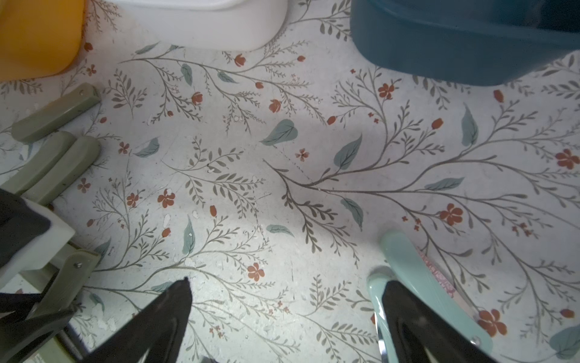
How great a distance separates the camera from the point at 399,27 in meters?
0.12

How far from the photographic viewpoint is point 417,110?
6.75 inches

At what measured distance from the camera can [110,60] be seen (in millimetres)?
218

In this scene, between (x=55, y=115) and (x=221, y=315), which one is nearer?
(x=221, y=315)

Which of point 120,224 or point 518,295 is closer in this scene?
point 518,295

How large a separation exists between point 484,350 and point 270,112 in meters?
0.23

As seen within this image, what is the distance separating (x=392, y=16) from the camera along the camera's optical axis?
0.12 metres

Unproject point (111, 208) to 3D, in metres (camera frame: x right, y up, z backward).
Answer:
(-0.175, -0.028, -0.201)

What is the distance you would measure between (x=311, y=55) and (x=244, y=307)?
0.22 meters

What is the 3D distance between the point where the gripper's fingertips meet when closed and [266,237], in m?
0.09

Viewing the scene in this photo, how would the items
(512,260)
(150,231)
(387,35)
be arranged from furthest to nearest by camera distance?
1. (150,231)
2. (512,260)
3. (387,35)

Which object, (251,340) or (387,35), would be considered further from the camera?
(251,340)

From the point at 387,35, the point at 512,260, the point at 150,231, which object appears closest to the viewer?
the point at 387,35

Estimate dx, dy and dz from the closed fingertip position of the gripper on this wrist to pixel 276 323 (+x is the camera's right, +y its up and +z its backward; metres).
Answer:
(-0.010, -0.063, -0.075)

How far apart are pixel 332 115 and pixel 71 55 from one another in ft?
0.92

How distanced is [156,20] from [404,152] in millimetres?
222

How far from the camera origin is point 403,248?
15.3 centimetres

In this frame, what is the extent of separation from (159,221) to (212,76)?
0.459 ft

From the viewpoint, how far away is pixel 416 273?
0.15 meters

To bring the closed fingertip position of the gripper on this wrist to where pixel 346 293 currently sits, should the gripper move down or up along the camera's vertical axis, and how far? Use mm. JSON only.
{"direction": "down", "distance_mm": 37}

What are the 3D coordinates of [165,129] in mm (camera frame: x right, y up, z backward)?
(-122, 45, -202)

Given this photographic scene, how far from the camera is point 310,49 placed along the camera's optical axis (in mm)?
189

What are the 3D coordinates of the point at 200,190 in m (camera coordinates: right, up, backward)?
(-0.081, -0.011, -0.190)

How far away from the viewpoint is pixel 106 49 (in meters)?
0.22

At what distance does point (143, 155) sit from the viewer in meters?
0.20

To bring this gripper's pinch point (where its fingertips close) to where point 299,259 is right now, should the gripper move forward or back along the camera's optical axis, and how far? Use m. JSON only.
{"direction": "forward", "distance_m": 0.078}

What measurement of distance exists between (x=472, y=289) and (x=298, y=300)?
0.441 feet
